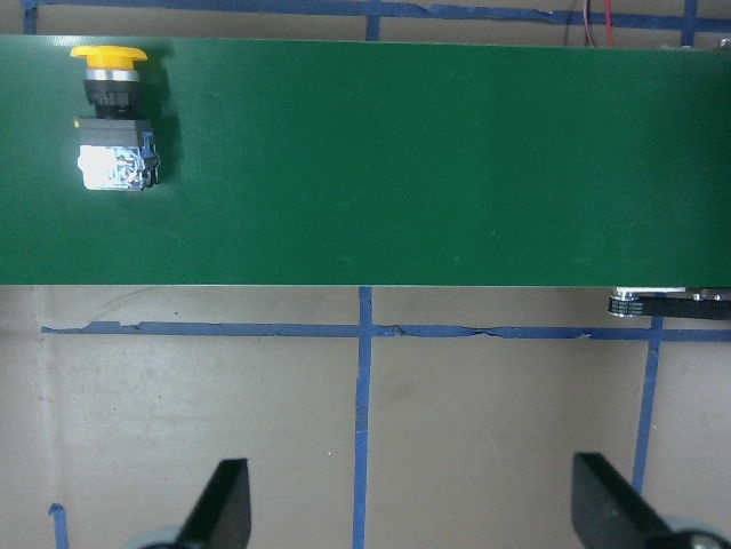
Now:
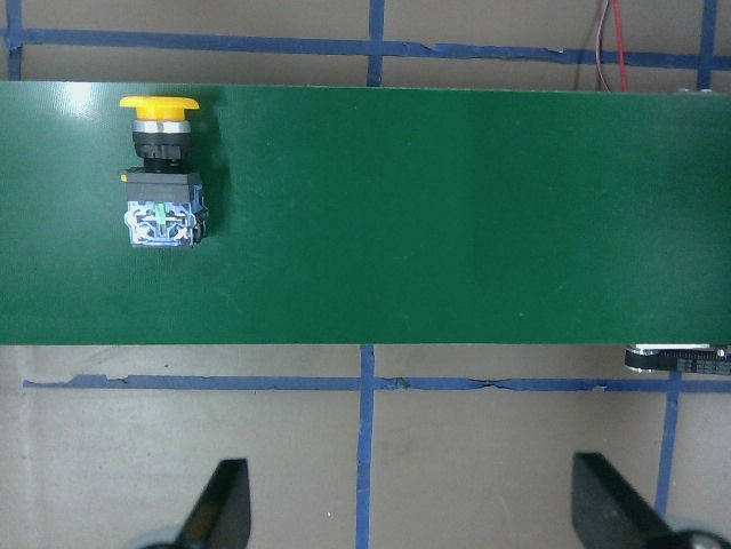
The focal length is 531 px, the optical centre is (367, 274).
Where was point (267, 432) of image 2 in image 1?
[272, 376]
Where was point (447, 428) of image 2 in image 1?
[440, 373]
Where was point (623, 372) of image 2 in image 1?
[606, 320]
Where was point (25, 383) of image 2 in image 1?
[43, 329]
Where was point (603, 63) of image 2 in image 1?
[591, 24]
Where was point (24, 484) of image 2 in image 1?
[43, 424]
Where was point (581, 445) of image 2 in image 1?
[567, 390]
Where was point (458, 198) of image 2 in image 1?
[450, 147]
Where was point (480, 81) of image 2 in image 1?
[473, 41]
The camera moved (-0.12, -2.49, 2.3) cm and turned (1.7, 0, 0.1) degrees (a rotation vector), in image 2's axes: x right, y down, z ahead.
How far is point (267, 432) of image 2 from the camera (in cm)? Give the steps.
Same point in image 1: (272, 376)
Lens distortion: small
With the camera's turn undone = (272, 376) rotated by (-1.7, 0, -0.1) degrees = (272, 393)
Shift in y = 393 - 432 = -39 px
Pixels from centre = 393 - 274 = 119 px
Depth = (focal length * move down - pixels from centre * move ahead) / shift = (531 * (-2.49) - 119 * 2.3) / (-39) = (-1322.19 - 273.7) / (-39) = -1595.89 / (-39) = 40.9 cm
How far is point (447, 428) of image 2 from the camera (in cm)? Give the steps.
Same point in image 1: (440, 373)
Lens distortion: small
With the camera's turn undone = (440, 373) rotated by (-1.7, 0, -0.1) degrees = (441, 389)
Shift in y = 389 - 428 = -39 px
Pixels from centre = 389 - 274 = 115 px
Depth = (focal length * move down - pixels from centre * move ahead) / shift = (531 * (-2.49) - 115 * 2.3) / (-39) = (-1322.19 - 264.5) / (-39) = -1586.69 / (-39) = 40.7 cm
